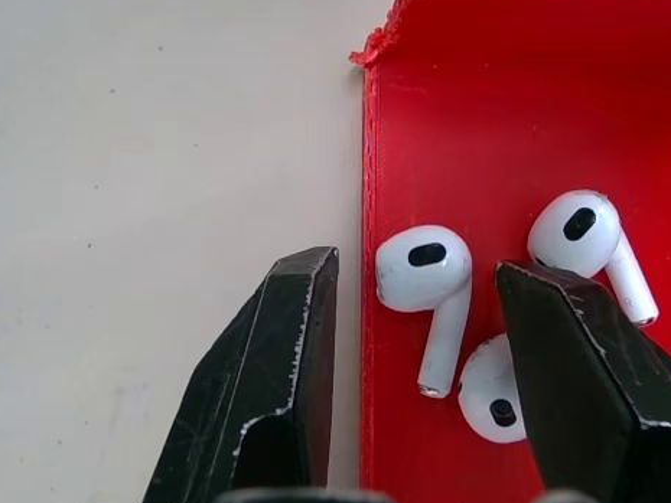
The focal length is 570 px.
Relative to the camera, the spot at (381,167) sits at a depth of 11.4 centimetres.
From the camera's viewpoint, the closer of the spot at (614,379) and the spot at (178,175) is the spot at (614,379).
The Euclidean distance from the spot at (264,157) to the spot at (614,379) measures 7.5 centimetres.
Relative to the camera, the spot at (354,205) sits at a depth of 11.1 centimetres.
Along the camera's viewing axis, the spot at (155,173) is 11.4 centimetres out.
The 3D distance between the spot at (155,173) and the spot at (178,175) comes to 0.4 centimetres.
